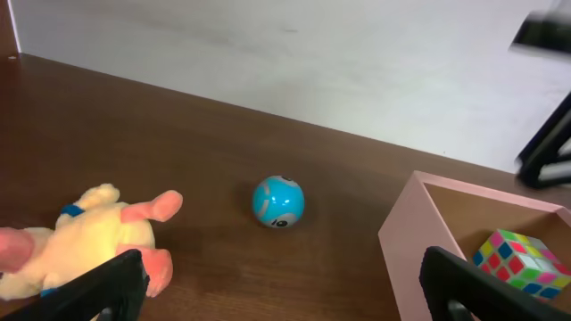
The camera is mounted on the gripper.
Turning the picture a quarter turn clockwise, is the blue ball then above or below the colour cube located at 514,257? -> Above
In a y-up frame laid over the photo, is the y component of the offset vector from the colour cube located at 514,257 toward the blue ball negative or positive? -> Positive
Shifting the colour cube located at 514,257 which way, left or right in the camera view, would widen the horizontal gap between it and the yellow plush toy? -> Right
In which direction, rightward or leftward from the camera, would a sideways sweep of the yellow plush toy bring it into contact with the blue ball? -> Rightward
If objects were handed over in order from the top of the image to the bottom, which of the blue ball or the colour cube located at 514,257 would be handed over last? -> The colour cube
